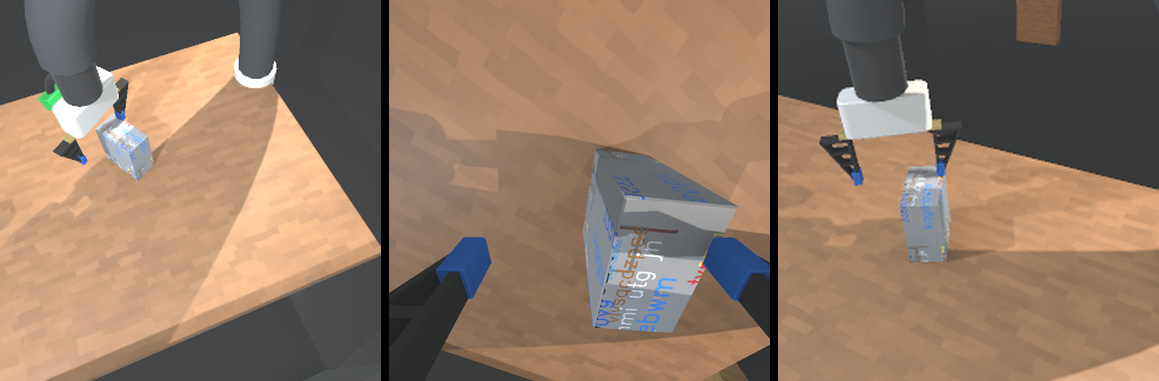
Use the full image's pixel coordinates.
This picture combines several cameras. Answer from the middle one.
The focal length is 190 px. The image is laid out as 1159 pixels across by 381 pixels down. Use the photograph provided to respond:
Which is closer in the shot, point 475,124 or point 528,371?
point 475,124

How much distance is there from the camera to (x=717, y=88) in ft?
0.47

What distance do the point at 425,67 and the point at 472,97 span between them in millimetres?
35

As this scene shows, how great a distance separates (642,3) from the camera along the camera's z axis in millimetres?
122

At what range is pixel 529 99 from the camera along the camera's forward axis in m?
0.14

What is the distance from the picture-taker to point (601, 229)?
10.8 centimetres

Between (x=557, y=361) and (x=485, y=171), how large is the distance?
1.016 ft

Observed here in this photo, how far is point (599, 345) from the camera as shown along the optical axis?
0.27 meters

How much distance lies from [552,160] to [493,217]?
83mm

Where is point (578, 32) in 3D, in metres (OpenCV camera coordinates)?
(-0.001, -0.108, 0.126)

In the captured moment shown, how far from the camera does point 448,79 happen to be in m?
0.13

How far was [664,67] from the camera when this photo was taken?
13.7 cm

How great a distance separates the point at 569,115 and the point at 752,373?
273.0 centimetres

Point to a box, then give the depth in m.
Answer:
[646, 241], 0.082 m

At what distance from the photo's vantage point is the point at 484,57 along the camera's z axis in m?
0.13

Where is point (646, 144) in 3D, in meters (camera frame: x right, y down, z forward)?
(0.056, -0.039, 0.159)
